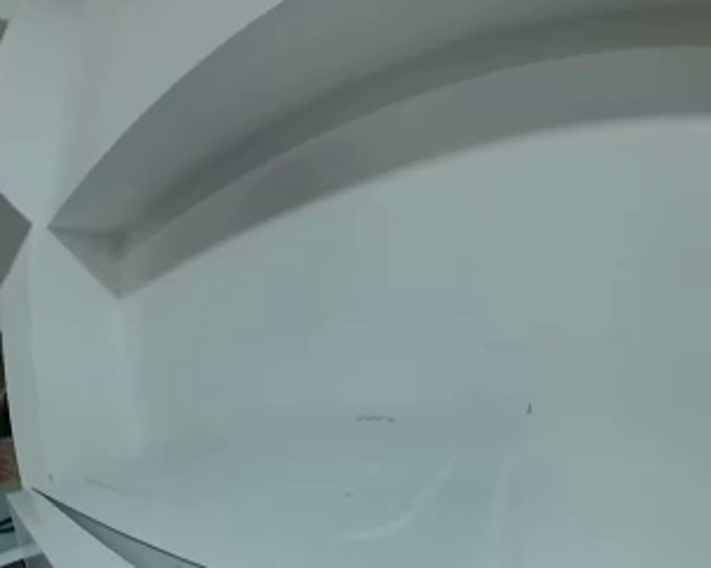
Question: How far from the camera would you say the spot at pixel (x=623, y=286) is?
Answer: 31 cm

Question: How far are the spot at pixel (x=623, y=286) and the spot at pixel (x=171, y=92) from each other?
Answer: 56 cm

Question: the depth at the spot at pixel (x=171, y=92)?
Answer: 43 cm

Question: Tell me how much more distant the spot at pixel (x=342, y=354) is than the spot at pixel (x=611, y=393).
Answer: 14 cm

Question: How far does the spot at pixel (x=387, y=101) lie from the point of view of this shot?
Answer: 46 cm

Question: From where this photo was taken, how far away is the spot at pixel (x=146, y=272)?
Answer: 67 cm

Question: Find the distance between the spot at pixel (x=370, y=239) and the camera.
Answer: 44 cm

